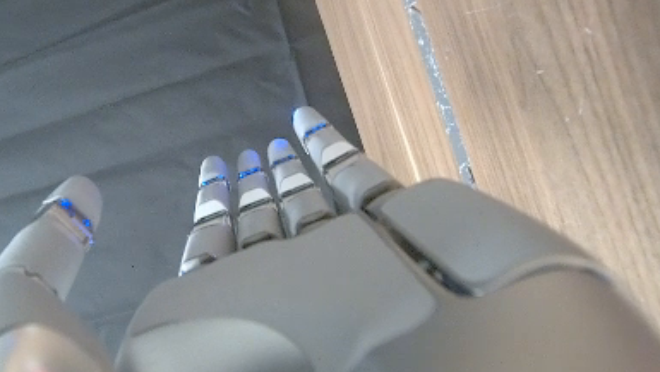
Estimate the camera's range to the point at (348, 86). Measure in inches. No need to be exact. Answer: The point at (348, 86) sits about 21 in away.
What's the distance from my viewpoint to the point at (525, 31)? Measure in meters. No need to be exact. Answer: Estimated at 0.20 m.
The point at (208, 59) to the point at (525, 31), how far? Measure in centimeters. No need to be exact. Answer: approx 43 cm
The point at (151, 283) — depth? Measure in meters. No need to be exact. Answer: The point at (151, 283) sits about 0.55 m away.
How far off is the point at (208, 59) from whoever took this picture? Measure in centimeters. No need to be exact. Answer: 52 cm from the camera.
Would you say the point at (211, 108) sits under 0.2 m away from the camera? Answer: no
